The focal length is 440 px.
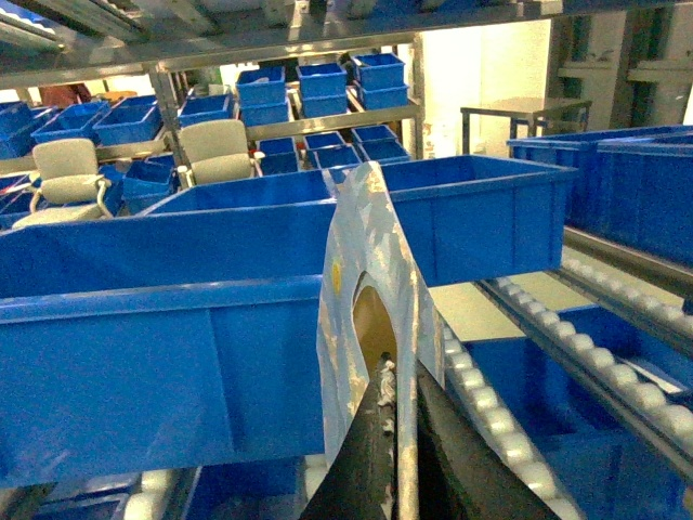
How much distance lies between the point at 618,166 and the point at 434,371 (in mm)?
812

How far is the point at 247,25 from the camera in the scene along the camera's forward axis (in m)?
0.896

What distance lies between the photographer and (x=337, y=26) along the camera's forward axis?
0.903m

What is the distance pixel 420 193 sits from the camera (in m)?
0.645

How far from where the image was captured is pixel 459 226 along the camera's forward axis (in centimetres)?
68.6

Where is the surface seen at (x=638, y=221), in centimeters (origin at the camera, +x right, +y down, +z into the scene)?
(47.8, -7.8, 72.9)

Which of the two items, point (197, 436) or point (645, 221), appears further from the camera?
point (645, 221)

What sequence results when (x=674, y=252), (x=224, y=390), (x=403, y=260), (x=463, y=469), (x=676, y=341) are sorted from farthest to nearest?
(x=674, y=252) → (x=676, y=341) → (x=224, y=390) → (x=403, y=260) → (x=463, y=469)

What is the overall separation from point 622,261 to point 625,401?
406 millimetres

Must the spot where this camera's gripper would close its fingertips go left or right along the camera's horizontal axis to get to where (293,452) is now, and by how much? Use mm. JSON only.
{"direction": "left", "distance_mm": 62}

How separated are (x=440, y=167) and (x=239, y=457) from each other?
90.1cm

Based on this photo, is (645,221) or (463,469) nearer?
(463,469)

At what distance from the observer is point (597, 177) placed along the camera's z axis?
0.810 m

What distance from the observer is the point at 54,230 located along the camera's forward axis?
654 millimetres

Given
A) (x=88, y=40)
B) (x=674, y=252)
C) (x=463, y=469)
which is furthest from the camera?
(x=88, y=40)

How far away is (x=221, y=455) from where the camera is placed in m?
0.369

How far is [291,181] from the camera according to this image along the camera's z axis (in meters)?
1.026

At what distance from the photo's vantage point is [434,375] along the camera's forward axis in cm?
9.6

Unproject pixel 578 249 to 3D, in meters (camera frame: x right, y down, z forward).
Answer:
(0.450, -0.037, 0.873)

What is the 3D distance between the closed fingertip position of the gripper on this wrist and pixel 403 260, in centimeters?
2.5

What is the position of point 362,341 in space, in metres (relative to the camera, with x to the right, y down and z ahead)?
(0.002, 0.023, 0.133)

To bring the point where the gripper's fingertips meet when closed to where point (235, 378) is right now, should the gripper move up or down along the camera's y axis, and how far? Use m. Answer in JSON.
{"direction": "down", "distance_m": 0.065}

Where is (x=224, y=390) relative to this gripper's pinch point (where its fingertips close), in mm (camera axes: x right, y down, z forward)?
(-114, 76, 247)

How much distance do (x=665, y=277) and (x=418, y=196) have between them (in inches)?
15.80

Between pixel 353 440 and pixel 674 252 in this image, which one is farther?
pixel 674 252

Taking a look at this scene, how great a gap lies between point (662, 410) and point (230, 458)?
0.394 meters

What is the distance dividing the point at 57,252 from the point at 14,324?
1.297 feet
